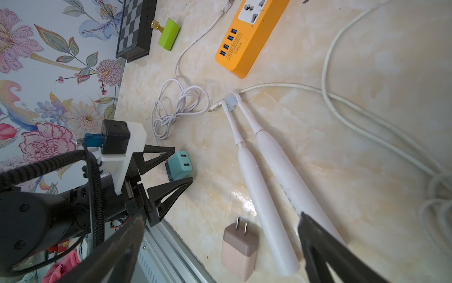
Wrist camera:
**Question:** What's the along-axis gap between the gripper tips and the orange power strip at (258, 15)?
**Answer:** about 19 cm

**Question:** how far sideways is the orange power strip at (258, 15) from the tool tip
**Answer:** right 5 cm

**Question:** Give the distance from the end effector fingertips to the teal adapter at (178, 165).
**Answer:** about 20 cm

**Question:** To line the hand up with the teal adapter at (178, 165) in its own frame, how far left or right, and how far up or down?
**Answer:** left 8 cm / down 8 cm

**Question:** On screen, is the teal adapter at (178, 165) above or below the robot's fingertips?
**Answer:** above

